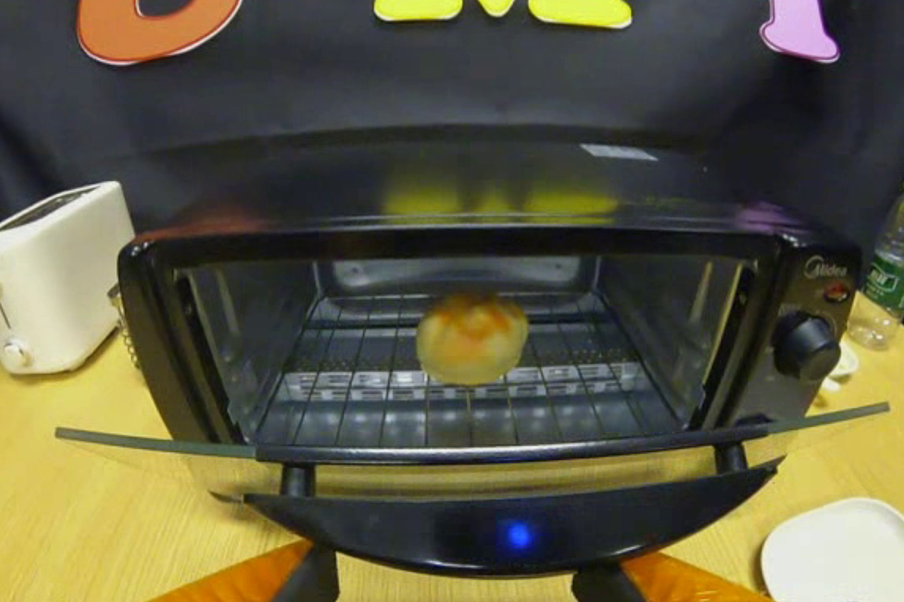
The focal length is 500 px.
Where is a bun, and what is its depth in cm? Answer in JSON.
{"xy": [474, 323], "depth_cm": 26.9}
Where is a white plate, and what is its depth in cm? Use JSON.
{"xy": [844, 552], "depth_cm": 20.7}
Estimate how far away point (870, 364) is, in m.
0.383
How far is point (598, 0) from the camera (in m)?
0.486
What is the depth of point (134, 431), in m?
0.313
